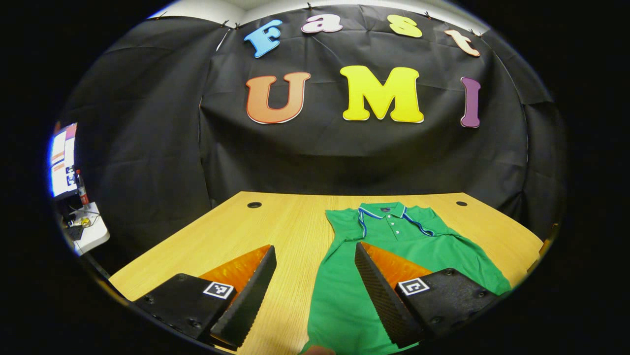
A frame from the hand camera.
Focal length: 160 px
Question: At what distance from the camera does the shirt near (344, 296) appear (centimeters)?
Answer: Estimated at 17.7cm.

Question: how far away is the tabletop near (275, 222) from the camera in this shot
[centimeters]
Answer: Roughly 41.4cm.

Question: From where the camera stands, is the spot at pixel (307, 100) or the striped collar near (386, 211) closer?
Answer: That's the striped collar near (386, 211).

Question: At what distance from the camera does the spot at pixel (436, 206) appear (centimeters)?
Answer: 45.5cm, roughly.

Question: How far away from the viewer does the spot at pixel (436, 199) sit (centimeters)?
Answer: Close to 51.5cm.

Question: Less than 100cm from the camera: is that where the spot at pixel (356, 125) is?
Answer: yes

